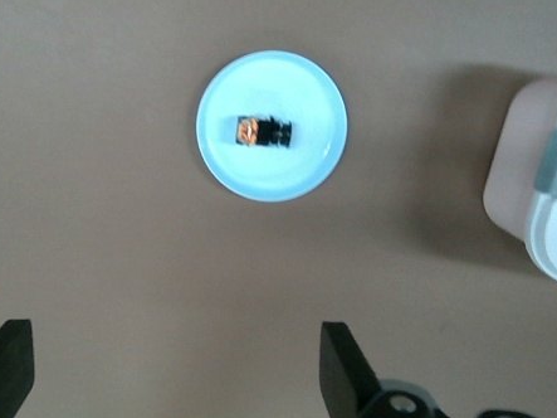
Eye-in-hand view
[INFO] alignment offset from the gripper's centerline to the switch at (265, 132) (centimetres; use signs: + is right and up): (8.0, 6.3)
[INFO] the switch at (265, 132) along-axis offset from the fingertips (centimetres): 43.0
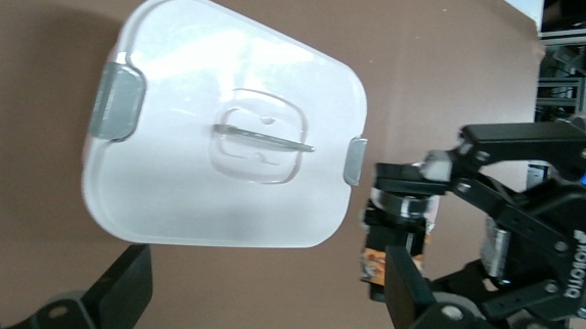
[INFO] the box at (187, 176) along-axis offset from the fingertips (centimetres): 21.3
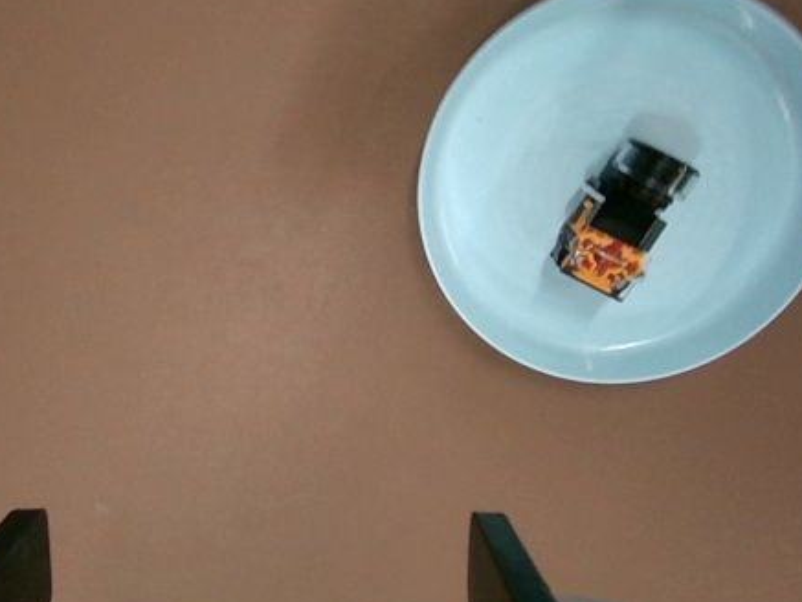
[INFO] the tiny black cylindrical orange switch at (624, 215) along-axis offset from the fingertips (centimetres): 15.5
